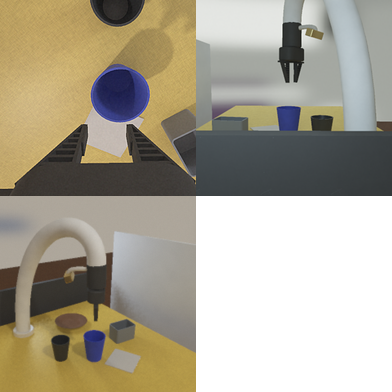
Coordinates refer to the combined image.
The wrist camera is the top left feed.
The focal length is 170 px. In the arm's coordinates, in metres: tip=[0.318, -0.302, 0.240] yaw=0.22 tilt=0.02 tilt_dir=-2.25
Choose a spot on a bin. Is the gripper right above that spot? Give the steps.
Bin: at (192, 143)
Going straight down, the gripper lands at: (108, 80)
Offset right in the picture ≈ 0.189 m
Offset up in the picture ≈ -0.145 m
Picture right, in the arm's axes = (cos(yaw), sin(yaw)) = (cos(0.22), sin(0.22)) = (0.976, 0.218)
Picture up, in the arm's axes = (-sin(yaw), cos(yaw)) = (-0.218, 0.976)
Move = offset right × picture right + offset up × picture up = 0.189 × (0.976, 0.218) + (-0.145) × (-0.218, 0.976) = (0.216, -0.100) m
Target = tip + move = (0.318, -0.302) + (0.216, -0.100) = (0.534, -0.402) m
Length of the move = √(0.216² + (-0.100)²) = 0.238 m
Lined up (within 0.02 m)? 0.238 ≥ 0.02, so no
